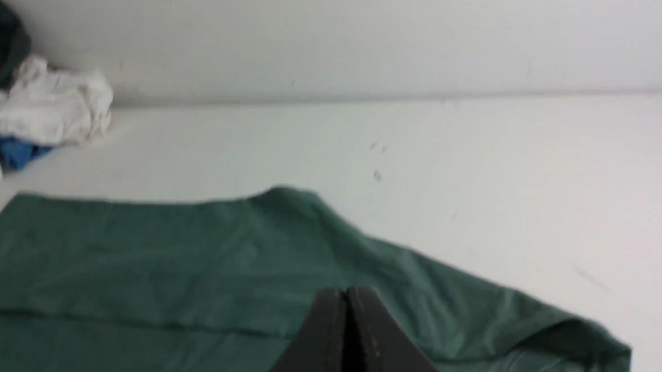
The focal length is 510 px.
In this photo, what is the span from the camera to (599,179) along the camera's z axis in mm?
596

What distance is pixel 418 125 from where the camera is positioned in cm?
73.8

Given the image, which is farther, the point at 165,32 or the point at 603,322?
the point at 165,32

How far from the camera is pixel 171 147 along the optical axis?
0.751 meters

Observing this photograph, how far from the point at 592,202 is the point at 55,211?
2.077 feet

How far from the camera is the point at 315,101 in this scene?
0.800 metres

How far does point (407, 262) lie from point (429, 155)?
0.206 metres

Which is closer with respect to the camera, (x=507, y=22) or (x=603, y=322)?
(x=603, y=322)

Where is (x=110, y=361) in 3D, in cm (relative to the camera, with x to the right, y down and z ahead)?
(-18.8, 14.9, 43.4)

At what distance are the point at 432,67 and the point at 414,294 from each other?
388 mm

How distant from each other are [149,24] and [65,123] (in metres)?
0.189

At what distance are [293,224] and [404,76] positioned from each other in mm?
312

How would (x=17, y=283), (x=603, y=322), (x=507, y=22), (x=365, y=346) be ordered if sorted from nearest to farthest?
(x=365, y=346)
(x=603, y=322)
(x=17, y=283)
(x=507, y=22)

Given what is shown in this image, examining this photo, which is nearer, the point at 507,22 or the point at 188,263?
the point at 188,263

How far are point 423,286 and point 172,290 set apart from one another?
0.791 ft

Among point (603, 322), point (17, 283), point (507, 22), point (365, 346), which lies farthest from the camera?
point (507, 22)

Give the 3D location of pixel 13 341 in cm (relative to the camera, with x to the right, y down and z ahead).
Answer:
(-28.7, 14.1, 45.9)

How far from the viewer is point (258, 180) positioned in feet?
2.163

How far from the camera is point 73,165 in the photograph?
2.412ft

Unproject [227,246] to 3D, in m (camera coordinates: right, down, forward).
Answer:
(-0.111, 0.065, 0.547)

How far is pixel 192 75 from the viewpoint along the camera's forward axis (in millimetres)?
787

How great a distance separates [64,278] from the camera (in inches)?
20.34

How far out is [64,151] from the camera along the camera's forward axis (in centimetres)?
77.3
